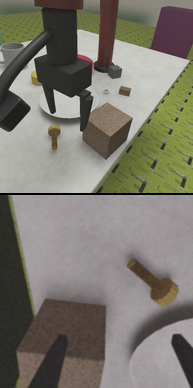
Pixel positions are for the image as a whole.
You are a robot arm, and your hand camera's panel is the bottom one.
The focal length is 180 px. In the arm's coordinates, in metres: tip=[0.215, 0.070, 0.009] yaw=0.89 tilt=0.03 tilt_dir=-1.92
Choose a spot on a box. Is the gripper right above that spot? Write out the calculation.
Box: pixel (79, 352)
Spot straight below the gripper: (115, 278)
Offset right in the picture: about -0.033 m
Offset up in the picture: about -0.034 m
Picture right, in the arm's axes = (cos(yaw), sin(yaw)) = (cos(0.89), sin(0.89)) = (0.629, 0.777)
Picture up, in the arm's axes = (-sin(yaw), cos(yaw)) = (-0.777, 0.629)
Move = offset right * picture right + offset up * picture up = -0.033 * (0.629, 0.777) + (-0.034) * (-0.777, 0.629) = (0.006, -0.047) m
Goal = tip + move = (0.215, 0.070) + (0.006, -0.047) = (0.221, 0.023) m
Length of the move = sqrt(0.006^2 + (-0.047)^2) = 0.047 m
Lined up (within 0.02 m)? 0.047 >= 0.02, so no
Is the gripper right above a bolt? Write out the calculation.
Bolt: pixel (161, 290)
Spot straight below the gripper: (115, 278)
Offset right in the picture: about 0.045 m
Offset up in the picture: about -0.002 m
Picture right, in the arm's axes = (cos(yaw), sin(yaw)) = (cos(0.89), sin(0.89)) = (0.629, 0.777)
Picture up, in the arm's axes = (-sin(yaw), cos(yaw)) = (-0.777, 0.629)
Move = offset right * picture right + offset up * picture up = 0.045 * (0.629, 0.777) + (-0.002) * (-0.777, 0.629) = (0.030, 0.034) m
Goal = tip + move = (0.215, 0.070) + (0.030, 0.034) = (0.245, 0.104) m
Length of the move = sqrt(0.030^2 + 0.034^2) = 0.045 m
Lined up (within 0.02 m)? 0.045 >= 0.02, so no
